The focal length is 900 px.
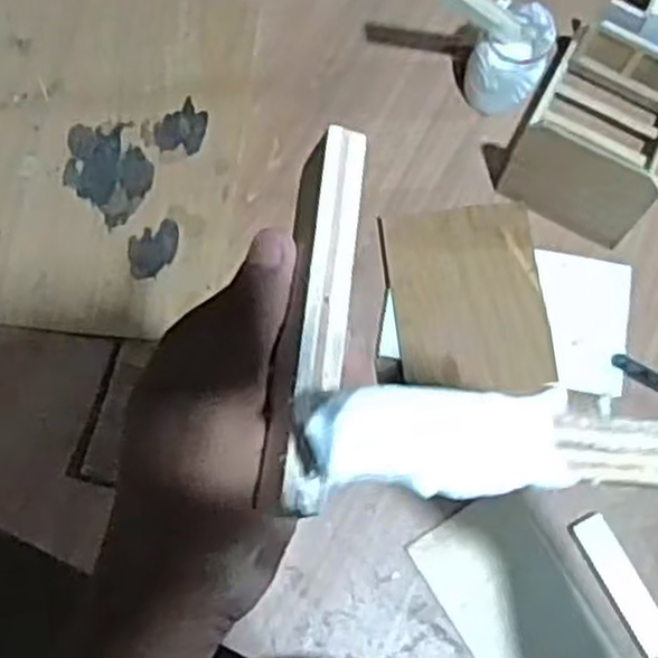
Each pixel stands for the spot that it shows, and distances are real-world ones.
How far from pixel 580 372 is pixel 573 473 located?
1.763 ft

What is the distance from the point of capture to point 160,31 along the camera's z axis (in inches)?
32.97

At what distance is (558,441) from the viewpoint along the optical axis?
0.808ft

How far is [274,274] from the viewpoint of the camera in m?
0.274

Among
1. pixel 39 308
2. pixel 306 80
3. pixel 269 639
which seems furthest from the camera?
pixel 306 80

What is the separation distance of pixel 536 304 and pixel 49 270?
0.420 m

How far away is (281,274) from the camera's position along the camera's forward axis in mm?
274

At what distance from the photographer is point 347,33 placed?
2.823 feet

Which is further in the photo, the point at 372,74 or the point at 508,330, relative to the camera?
the point at 372,74

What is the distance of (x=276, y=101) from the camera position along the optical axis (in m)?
0.830

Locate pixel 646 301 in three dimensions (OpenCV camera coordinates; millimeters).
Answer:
(284, -24, 796)

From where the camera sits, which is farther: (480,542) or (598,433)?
(480,542)

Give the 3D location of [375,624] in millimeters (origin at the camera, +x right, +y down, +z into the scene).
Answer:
(37, 235, 706)

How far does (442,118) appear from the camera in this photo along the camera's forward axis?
840 millimetres

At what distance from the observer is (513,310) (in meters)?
0.776

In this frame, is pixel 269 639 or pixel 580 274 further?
pixel 580 274

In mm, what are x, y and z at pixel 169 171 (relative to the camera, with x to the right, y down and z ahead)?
(-141, -139, 799)

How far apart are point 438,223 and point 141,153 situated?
270 mm

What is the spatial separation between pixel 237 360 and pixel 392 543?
49.4 cm

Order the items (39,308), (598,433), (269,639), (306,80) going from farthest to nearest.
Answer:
(306,80)
(39,308)
(269,639)
(598,433)

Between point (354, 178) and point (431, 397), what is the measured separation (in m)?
0.076

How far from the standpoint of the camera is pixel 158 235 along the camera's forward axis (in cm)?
78.4

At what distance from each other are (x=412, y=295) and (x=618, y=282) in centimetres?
18.3
